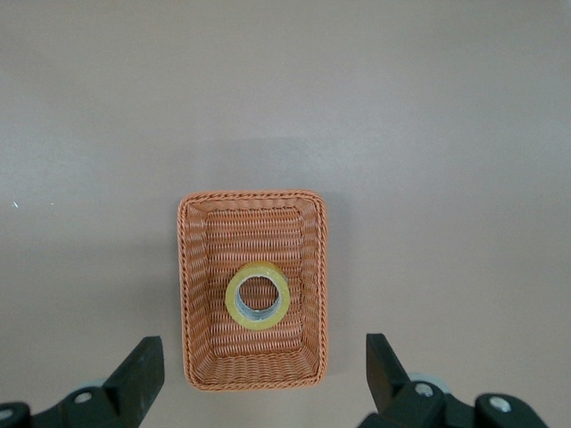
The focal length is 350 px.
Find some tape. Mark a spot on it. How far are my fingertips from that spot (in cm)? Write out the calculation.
Where the fingertips would meet: pixel (264, 341), depth ~ 16.4 cm
Tape: pixel (234, 299), depth ~ 58.7 cm
Forward = object depth - fingertip depth = 58.7 - 16.4 = 42.3 cm
Right of the fingertips ~ -8.0 cm
Down from the fingertips ~ 8.3 cm
Distance = sqrt(forward**2 + right**2 + down**2) = sqrt(42.3**2 + (-8.0)**2 + 8.3**2) = 43.8 cm
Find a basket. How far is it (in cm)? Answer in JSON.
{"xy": [252, 384], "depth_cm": 58.7}
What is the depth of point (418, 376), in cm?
66.0
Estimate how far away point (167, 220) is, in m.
0.619
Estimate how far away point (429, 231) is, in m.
0.640
